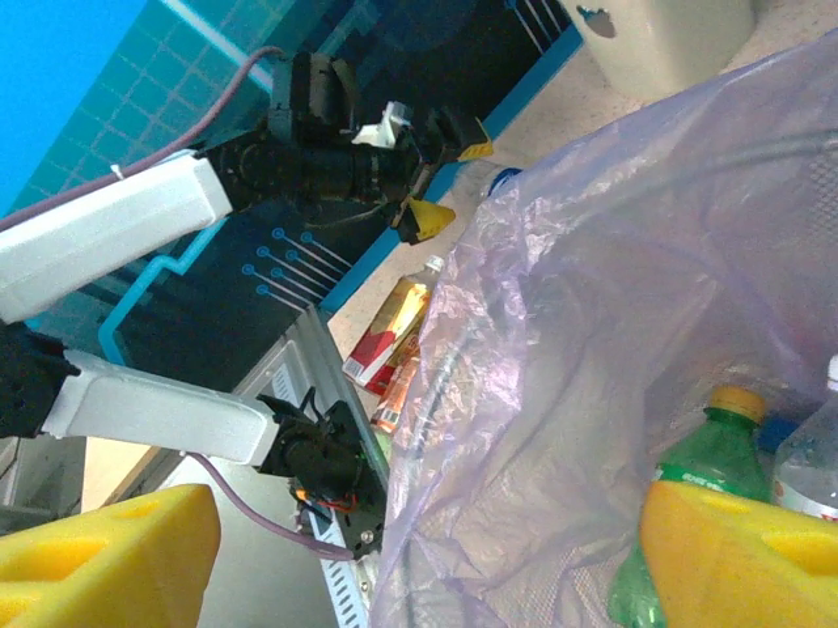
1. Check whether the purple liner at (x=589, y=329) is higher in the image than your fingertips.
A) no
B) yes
B)
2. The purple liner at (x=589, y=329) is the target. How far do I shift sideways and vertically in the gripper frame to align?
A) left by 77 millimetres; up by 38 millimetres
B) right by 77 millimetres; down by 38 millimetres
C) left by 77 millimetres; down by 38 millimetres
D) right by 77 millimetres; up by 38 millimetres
B)
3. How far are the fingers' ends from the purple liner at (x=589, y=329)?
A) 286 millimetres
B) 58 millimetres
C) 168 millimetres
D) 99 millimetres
C)
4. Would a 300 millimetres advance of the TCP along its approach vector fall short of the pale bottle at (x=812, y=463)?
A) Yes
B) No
B)
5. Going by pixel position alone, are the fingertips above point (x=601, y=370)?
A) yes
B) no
B)
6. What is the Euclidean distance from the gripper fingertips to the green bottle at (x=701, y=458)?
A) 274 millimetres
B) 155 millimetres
A)
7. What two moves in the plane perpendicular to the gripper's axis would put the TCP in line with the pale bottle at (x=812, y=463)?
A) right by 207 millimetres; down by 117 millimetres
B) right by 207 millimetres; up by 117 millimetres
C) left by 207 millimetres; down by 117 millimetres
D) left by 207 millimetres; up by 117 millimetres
A)
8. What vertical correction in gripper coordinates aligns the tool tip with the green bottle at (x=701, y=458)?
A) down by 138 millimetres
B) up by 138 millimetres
A)
